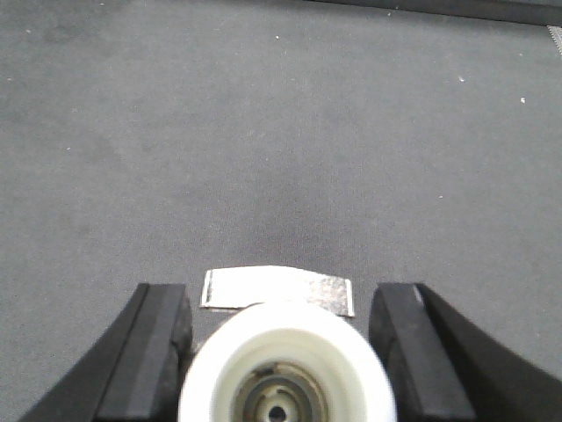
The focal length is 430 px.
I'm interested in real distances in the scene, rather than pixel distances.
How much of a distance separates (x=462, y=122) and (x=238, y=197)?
369mm

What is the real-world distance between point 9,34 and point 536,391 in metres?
0.867

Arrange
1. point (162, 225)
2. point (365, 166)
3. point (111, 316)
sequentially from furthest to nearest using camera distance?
point (365, 166), point (162, 225), point (111, 316)

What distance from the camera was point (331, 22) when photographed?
0.800 m

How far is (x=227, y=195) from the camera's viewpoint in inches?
22.13

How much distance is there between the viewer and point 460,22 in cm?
82.0

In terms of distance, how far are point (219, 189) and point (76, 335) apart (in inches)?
9.12

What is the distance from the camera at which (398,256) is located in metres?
0.525

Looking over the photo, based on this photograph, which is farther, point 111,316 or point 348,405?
point 111,316

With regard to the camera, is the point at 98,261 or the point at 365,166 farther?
the point at 365,166

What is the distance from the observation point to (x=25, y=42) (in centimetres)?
71.2

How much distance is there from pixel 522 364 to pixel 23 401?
462mm

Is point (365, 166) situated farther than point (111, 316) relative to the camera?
Yes

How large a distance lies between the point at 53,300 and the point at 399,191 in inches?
17.10

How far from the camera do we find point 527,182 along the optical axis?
60.6 cm

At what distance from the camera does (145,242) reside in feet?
1.691

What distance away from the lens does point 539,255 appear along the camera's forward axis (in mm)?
536

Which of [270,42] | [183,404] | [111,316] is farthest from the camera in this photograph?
[270,42]

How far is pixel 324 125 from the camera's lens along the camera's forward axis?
0.649 meters

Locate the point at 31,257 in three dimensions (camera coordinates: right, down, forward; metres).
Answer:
(-0.281, 0.068, 0.493)

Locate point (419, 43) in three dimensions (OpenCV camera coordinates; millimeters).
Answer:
(248, -273, 780)

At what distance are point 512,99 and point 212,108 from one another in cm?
48.1

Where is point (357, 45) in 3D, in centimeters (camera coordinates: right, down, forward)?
(13.6, -26.6, 76.7)
